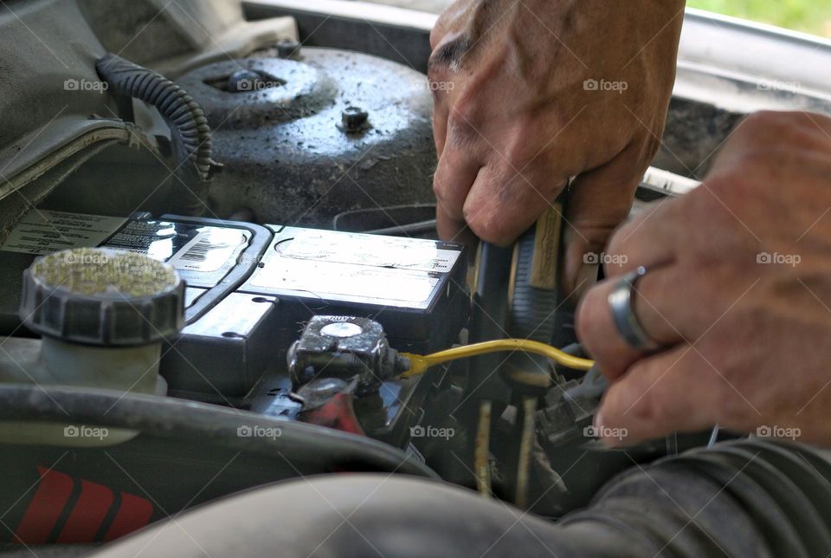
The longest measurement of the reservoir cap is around 0.054 m.
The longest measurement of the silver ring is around 0.025 m.
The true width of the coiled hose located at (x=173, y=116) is 0.018 m.
